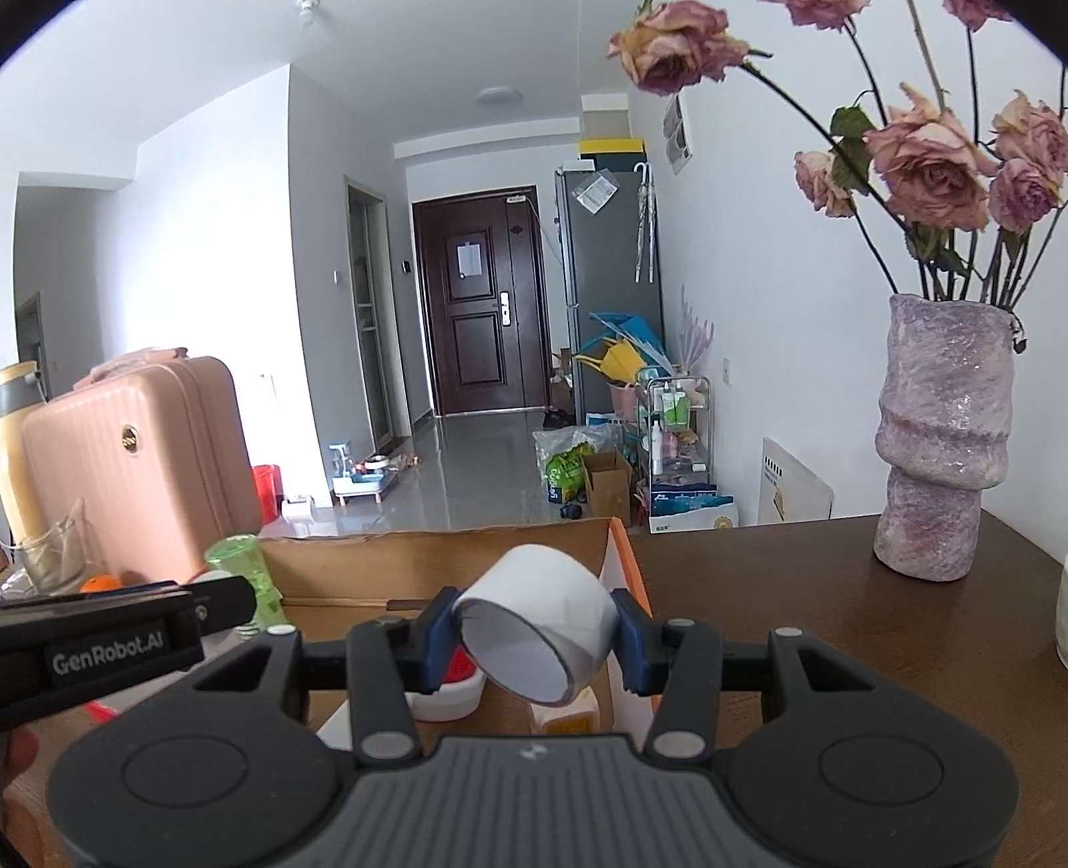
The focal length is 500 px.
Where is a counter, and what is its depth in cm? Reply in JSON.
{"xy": [802, 601], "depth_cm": 34.7}
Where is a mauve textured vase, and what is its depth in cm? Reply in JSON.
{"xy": [942, 441], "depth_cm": 29.0}
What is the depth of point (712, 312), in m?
1.72
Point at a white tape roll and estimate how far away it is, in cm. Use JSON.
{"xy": [541, 621], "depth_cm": 11.0}
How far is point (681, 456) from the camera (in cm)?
188.6
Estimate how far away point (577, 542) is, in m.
0.37
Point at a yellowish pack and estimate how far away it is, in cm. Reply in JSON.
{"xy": [568, 718], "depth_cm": 22.3}
